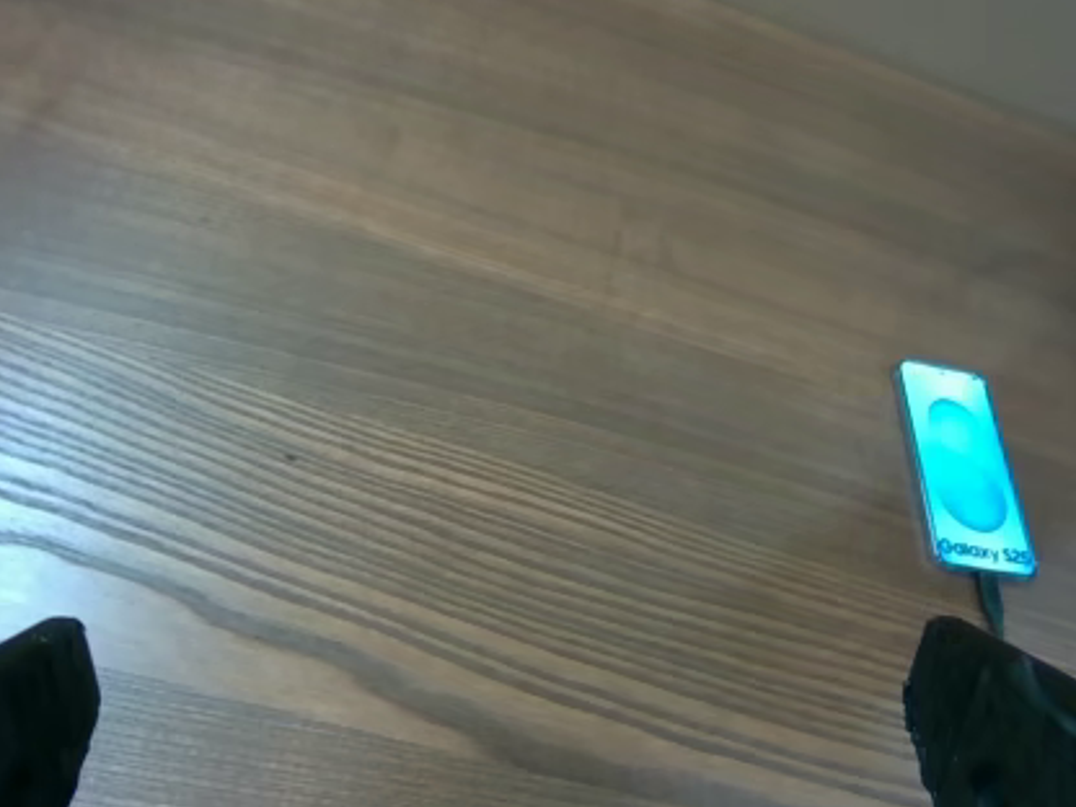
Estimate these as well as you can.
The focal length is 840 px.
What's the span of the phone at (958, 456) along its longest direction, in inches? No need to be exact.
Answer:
Approximately 6 inches.
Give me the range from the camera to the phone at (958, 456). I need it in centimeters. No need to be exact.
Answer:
Approximately 54 centimeters.
